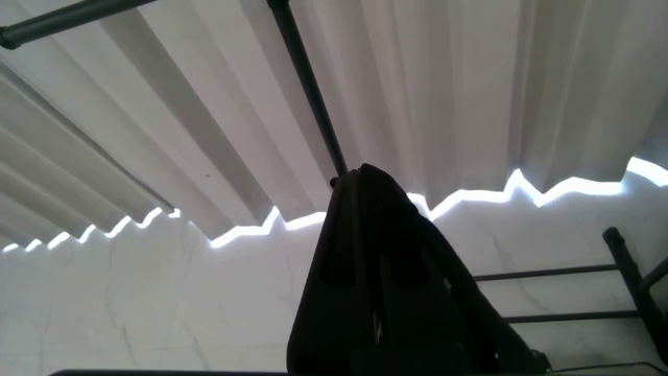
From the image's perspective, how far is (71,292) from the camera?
62.48 inches

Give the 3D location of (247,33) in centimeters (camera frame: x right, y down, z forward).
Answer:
(-21.5, -39.7, 86.0)

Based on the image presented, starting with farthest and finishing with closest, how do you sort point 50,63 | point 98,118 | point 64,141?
point 64,141 → point 98,118 → point 50,63

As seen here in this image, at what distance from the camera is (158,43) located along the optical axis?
0.902 meters

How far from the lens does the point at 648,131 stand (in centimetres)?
110.6

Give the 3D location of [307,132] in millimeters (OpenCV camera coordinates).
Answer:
(-81, -186, 1101)

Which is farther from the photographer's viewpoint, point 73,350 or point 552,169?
point 73,350

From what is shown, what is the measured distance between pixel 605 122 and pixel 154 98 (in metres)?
1.376

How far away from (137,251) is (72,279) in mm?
350

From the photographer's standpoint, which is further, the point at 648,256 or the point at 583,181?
the point at 583,181

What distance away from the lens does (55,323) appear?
150.9 centimetres

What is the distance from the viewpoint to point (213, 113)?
1077 mm

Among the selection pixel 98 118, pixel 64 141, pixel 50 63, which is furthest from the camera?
pixel 64 141

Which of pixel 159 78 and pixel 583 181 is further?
pixel 583 181

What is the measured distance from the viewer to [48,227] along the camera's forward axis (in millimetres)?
1721

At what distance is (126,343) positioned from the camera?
1.383 meters

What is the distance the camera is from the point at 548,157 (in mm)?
1129

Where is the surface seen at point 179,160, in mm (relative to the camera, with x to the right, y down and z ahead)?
(-553, -106, 1221)

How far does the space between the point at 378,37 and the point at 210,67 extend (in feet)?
1.545

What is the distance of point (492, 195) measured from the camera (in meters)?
1.305

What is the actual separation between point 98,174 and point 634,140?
2.009 metres

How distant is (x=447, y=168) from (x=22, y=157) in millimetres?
1658

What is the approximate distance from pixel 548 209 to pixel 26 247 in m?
2.538
